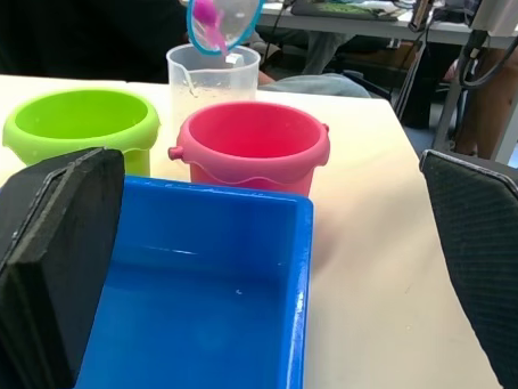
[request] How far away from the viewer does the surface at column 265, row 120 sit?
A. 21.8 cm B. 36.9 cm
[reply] B
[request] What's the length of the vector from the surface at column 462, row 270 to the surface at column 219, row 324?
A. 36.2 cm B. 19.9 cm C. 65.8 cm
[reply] B
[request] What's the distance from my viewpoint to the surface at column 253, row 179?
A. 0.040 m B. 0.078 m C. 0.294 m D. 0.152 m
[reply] C
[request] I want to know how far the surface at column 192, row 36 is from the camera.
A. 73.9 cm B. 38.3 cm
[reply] B
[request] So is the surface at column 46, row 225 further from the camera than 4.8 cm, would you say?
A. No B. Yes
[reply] B
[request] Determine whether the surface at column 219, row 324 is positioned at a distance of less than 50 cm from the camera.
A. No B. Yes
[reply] B
